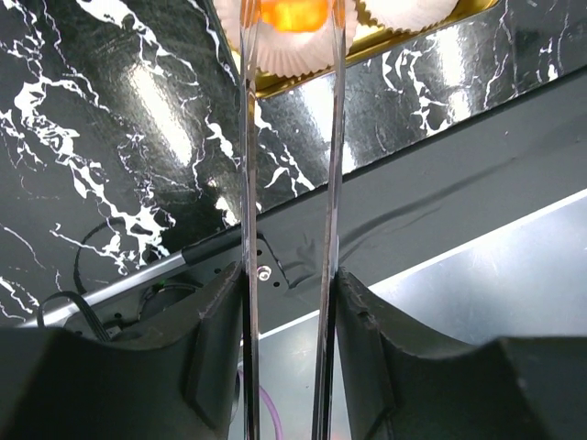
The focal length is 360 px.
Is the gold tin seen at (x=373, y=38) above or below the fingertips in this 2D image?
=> above
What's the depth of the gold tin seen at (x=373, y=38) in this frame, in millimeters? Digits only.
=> 245
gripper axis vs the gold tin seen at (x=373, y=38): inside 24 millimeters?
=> no
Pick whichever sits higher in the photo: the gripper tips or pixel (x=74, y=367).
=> the gripper tips
